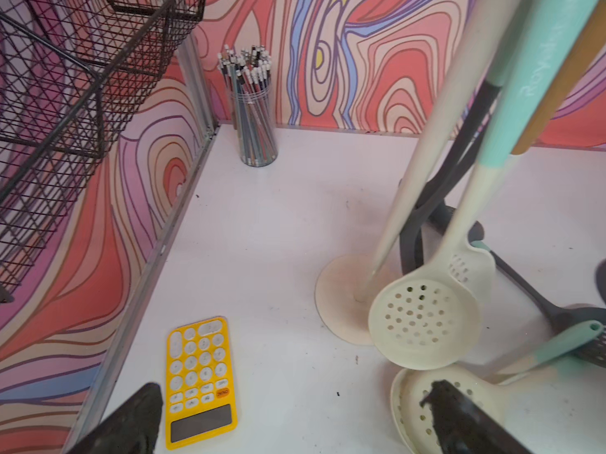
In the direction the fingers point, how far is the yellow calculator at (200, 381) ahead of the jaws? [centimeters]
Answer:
18.4 centimeters
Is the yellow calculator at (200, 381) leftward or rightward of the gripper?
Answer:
left
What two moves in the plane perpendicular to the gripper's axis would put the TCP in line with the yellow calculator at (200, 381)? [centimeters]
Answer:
12.3 centimeters left, 22.7 centimeters down
